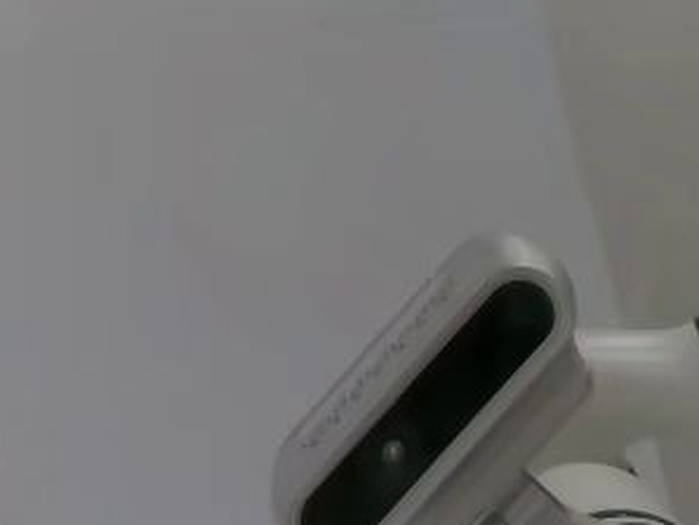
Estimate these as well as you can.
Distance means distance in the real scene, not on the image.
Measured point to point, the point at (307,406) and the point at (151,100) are 192mm apart.
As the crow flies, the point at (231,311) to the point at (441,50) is 186mm.
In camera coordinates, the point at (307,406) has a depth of 786mm.
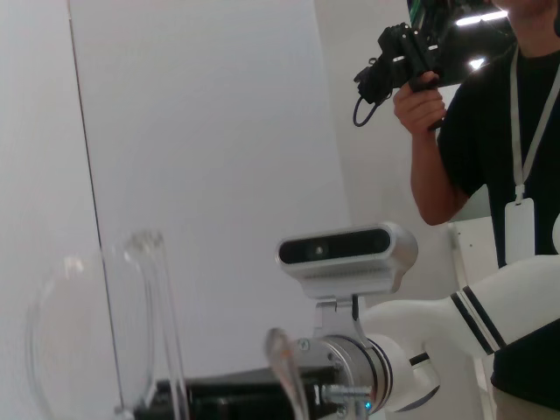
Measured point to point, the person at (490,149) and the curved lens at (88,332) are 690mm apart.
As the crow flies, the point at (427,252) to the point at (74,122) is 1189mm.
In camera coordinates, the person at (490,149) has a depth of 902mm.
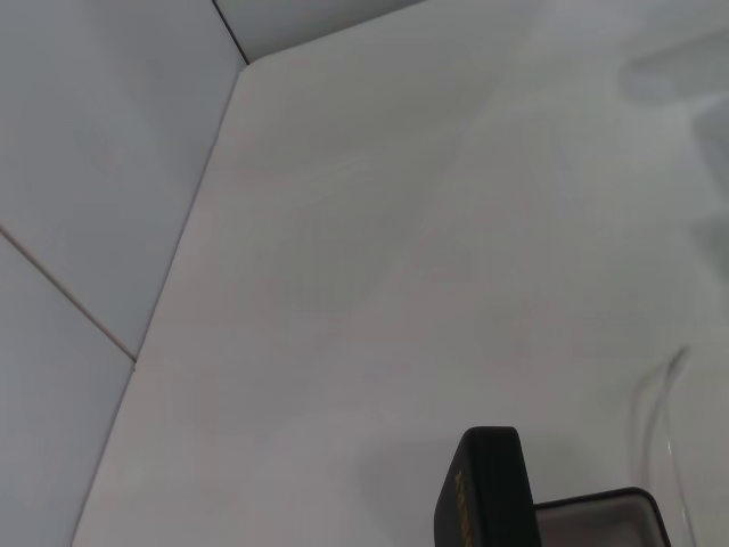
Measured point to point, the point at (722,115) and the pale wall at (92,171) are 399mm apart.
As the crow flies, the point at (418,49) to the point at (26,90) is 326mm.
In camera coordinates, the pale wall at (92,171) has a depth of 465mm.
